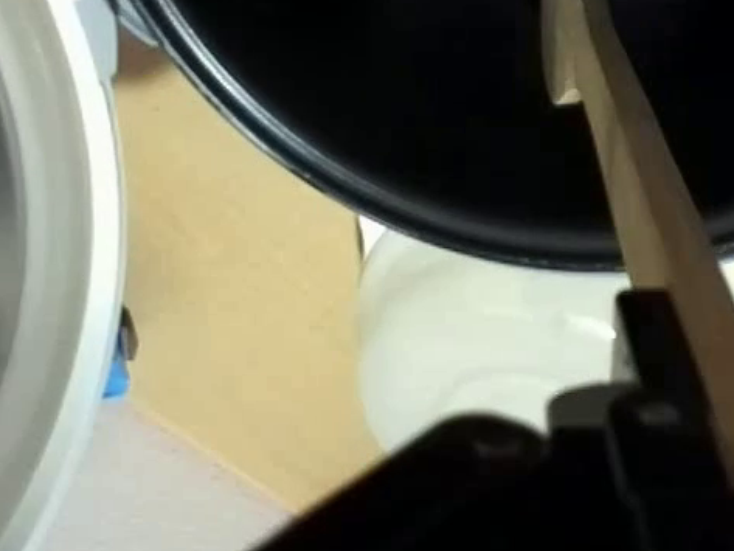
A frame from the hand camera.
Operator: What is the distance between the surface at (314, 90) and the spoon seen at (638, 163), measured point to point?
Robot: Roughly 0.180 m.
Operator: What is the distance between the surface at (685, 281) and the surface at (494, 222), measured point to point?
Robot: Roughly 0.183 m.
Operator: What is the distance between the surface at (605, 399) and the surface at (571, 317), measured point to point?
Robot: Roughly 0.336 m.
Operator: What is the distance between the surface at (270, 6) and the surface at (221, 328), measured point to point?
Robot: Roughly 0.423 m.
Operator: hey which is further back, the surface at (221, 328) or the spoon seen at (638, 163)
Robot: The surface at (221, 328).
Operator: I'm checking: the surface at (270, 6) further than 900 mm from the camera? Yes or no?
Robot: No.
